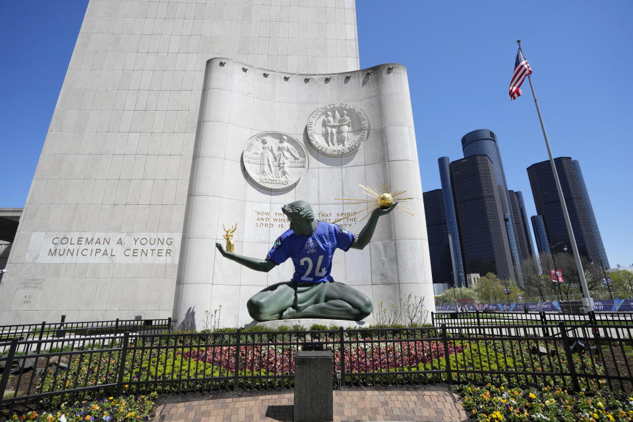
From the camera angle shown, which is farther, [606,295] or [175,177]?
[606,295]

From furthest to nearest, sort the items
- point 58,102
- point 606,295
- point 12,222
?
point 606,295, point 12,222, point 58,102

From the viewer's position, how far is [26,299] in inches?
595

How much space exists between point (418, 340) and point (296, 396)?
2615 millimetres

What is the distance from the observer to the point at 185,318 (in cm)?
1060

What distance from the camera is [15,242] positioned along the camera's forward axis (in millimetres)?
15758

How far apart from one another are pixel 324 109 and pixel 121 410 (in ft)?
44.4

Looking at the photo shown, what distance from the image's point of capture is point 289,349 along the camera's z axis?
220 inches

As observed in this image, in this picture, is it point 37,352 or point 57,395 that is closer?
point 57,395

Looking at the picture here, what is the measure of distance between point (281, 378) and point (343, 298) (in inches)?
157

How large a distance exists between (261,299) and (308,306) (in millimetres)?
1473

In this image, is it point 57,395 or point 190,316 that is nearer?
point 57,395

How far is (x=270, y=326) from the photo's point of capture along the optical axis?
8.99 metres

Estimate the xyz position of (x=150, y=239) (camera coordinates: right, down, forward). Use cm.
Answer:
(-936, 158, 1639)

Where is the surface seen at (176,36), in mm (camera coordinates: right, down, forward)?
(-10223, -12724, 21188)

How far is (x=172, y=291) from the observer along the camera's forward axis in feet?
51.4

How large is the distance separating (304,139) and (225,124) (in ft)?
12.5

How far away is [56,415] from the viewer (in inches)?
170

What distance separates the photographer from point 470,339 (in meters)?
5.53

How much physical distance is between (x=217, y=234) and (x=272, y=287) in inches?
160

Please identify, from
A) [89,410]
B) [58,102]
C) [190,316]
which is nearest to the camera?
[89,410]

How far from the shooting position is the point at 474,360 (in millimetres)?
6750

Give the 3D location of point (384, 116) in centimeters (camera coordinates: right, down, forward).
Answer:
(325, -456, 1398)
